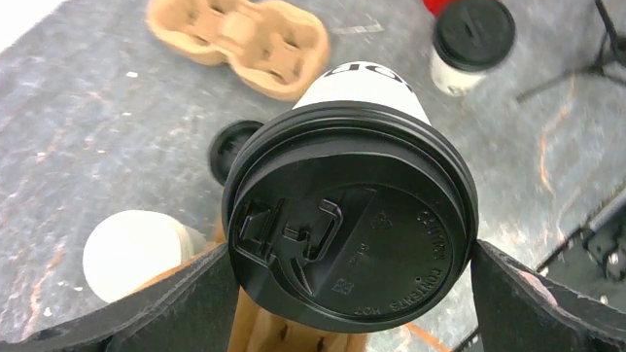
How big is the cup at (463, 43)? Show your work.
Real span ≈ 11.4 cm
Edges: (431, 76), (503, 4)
Span in the image = √((503 - 431)² + (76 - 4)²) = 102 px
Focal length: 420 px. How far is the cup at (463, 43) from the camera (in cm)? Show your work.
Depth = focal length × real span / span in the image = 420 × 11.4 / 102 = 46.9 cm
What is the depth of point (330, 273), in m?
0.13
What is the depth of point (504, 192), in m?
0.54
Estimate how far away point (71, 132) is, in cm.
55.5
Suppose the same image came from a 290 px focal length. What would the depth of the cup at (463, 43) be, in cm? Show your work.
Depth = focal length × real span / span in the image = 290 × 11.4 / 102 = 32.4 cm
